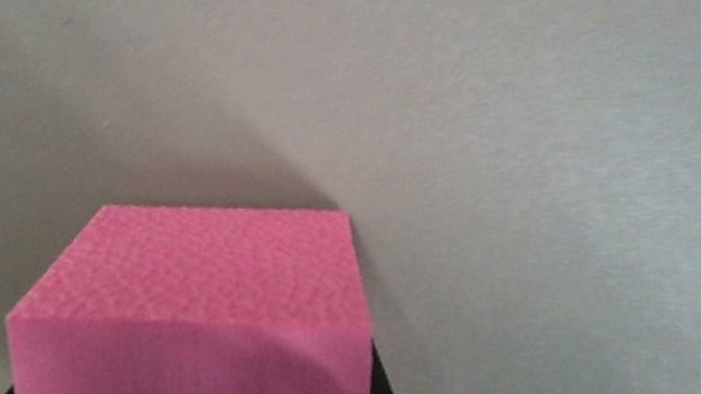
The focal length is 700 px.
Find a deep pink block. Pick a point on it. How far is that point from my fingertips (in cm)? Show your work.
Where the fingertips would meet: at (213, 386), depth ≈ 16.4 cm
Deep pink block: at (189, 348), depth ≈ 11.0 cm
Ahead = object depth - fingertip depth = 11.0 - 16.4 = -5.4 cm
Right of the fingertips ≈ 0.0 cm
Down from the fingertips ≈ -2.7 cm
Total distance = √(ahead² + right² + down²) = √((-5.4)² + 0.0² + (-2.7)²) = 6.0 cm
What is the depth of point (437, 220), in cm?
16.8
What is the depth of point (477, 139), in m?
0.16
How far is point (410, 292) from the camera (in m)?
0.17
